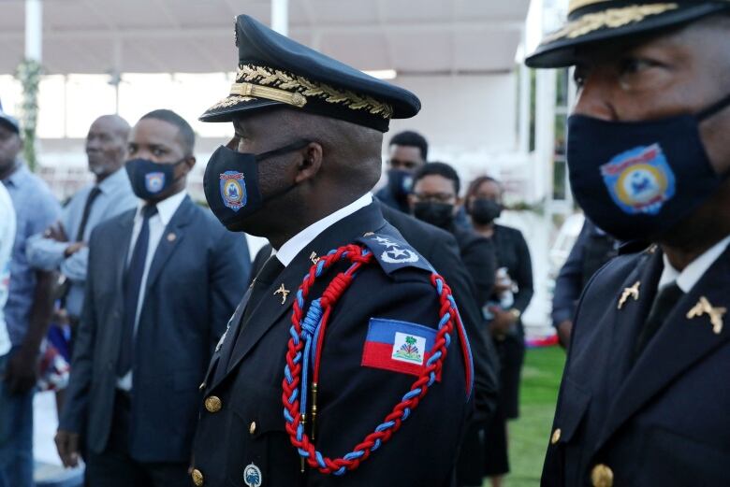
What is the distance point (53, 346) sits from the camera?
16.6 ft

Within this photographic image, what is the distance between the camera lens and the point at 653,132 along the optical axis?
3.91 ft

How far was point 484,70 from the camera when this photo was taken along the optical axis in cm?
1897

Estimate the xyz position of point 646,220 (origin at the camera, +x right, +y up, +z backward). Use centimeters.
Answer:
(46, 4, -123)

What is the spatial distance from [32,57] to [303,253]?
1171 cm

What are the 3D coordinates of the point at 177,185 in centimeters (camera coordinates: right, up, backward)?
(-86, 27, -348)

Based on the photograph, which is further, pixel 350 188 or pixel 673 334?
pixel 350 188

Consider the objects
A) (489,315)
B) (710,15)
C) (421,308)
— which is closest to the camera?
(710,15)

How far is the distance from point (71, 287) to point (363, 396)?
10.7 feet

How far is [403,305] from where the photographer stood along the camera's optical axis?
5.67 feet

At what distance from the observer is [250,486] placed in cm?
174

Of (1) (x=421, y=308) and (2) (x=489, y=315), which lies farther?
(2) (x=489, y=315)

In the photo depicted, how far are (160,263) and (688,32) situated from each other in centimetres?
247

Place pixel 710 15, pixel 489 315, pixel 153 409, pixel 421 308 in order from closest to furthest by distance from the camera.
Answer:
1. pixel 710 15
2. pixel 421 308
3. pixel 153 409
4. pixel 489 315

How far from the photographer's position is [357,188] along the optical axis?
1.96 metres

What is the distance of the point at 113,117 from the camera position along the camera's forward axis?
198 inches

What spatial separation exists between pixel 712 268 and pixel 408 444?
0.73 metres

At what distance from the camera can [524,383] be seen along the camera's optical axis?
816cm

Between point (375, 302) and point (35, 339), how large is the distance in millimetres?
2899

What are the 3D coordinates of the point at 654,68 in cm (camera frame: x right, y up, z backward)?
(46, 28, -120)

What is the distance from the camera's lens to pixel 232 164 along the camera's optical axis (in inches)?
76.7

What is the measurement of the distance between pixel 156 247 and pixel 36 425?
145 inches
